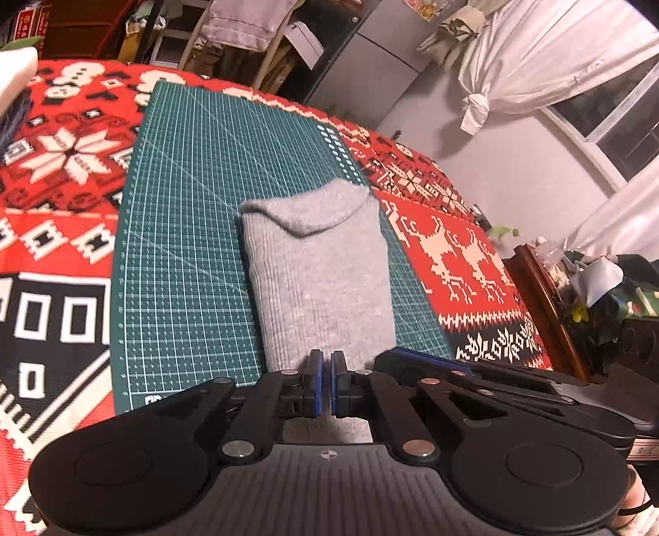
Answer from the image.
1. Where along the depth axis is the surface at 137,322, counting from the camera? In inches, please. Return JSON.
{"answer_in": 6.1}
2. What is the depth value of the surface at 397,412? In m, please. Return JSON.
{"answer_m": 0.075}
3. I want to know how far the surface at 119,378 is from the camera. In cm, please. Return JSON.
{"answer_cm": 13.3}
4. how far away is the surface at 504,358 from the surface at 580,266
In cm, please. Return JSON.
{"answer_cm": 64.9}
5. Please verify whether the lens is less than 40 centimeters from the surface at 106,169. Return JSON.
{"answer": true}
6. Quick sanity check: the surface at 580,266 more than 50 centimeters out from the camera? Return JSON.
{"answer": true}
